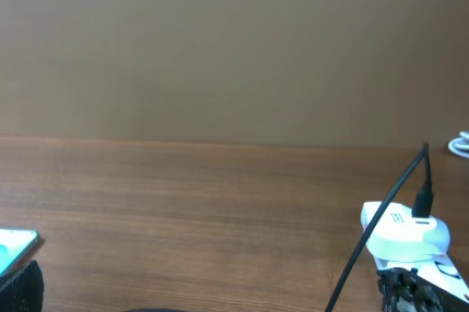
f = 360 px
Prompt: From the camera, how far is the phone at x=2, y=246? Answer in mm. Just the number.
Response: 383

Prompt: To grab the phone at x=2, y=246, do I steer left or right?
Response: left

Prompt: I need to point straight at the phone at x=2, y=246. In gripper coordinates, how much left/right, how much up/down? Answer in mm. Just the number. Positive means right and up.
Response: [-232, -179]

